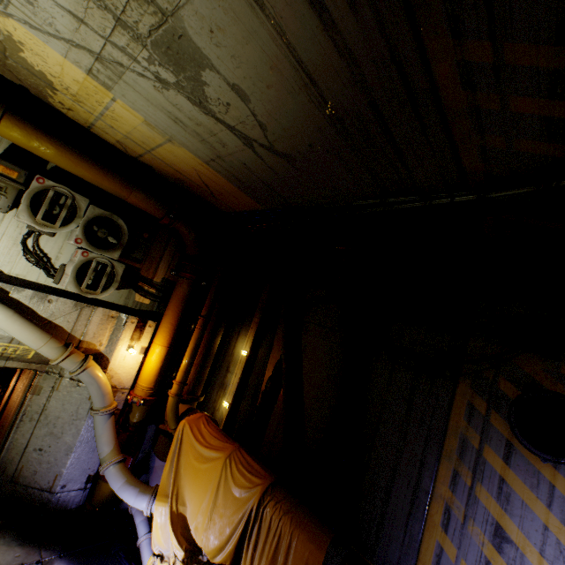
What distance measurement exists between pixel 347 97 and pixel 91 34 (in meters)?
2.87

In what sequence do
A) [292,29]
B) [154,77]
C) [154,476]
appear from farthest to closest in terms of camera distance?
[154,476]
[154,77]
[292,29]

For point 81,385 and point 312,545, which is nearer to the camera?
point 312,545

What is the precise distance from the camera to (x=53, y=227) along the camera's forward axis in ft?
16.0

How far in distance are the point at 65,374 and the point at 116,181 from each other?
407cm

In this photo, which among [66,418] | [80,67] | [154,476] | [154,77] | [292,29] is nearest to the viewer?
[292,29]

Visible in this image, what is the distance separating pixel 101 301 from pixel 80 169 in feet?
8.75

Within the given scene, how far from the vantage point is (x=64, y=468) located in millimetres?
5641

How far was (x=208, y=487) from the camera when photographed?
5.05 m

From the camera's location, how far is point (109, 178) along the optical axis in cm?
535

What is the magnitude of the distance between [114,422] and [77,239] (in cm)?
373

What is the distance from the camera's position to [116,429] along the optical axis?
230 inches

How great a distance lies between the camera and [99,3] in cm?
268

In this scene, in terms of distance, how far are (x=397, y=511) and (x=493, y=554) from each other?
117 cm

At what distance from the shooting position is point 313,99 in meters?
2.93

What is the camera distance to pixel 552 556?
321cm

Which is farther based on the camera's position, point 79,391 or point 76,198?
point 79,391

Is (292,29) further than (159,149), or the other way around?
(159,149)

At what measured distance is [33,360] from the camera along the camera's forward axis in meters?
5.55

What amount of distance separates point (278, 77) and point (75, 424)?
7.10m

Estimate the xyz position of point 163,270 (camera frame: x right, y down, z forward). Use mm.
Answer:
(-2922, -293, 6953)

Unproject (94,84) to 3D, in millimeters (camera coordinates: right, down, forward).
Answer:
(-2590, -2736, 3900)

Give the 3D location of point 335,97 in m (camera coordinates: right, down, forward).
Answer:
(0.53, -1.85, 2.83)
